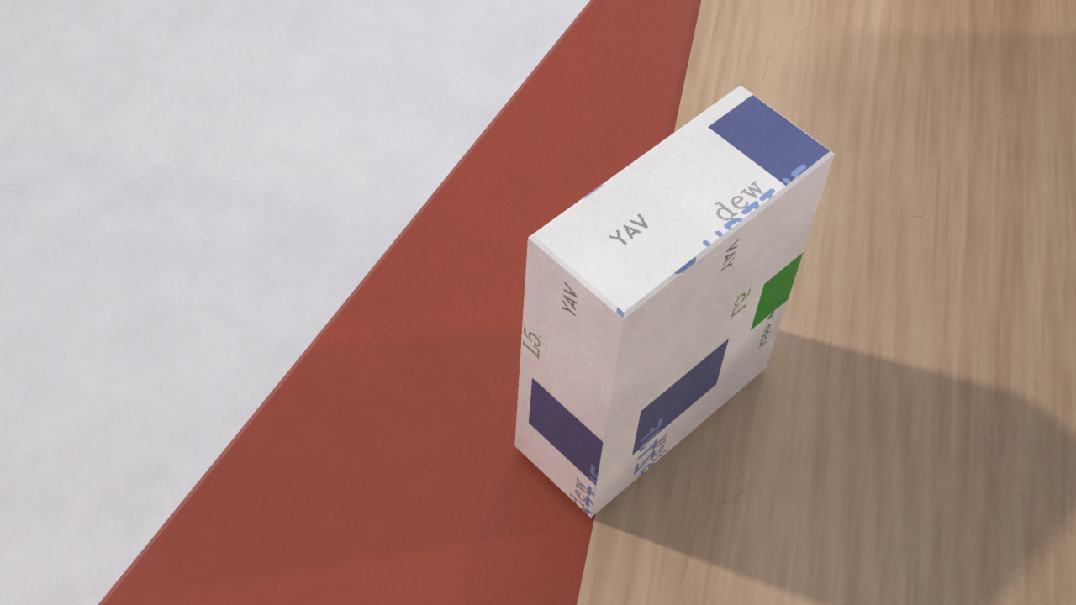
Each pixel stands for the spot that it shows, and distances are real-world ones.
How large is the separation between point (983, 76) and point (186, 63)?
111.2 cm

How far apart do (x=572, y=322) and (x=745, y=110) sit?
0.201ft

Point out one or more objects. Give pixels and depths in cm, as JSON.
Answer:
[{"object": "box", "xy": [661, 294], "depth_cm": 28.0}]

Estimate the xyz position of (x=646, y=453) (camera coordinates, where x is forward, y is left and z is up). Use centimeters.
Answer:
(34.1, -2.6, -3.6)

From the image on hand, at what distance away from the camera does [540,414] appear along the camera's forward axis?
1.079 feet

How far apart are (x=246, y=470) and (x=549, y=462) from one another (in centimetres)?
7.4

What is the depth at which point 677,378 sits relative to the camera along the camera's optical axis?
1.054ft

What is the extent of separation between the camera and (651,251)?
283 millimetres

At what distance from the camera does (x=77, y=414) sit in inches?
46.43

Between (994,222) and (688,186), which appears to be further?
(994,222)

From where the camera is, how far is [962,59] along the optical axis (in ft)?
1.444

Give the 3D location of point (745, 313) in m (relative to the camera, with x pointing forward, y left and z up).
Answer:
(0.326, -0.048, -0.002)

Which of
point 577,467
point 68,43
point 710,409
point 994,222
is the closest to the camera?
point 577,467

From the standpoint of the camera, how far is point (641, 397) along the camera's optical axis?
1.021 feet

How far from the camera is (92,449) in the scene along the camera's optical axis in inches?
45.71

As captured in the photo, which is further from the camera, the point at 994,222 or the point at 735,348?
the point at 994,222

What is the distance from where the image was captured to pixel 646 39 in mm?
442

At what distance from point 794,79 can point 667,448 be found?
0.459ft
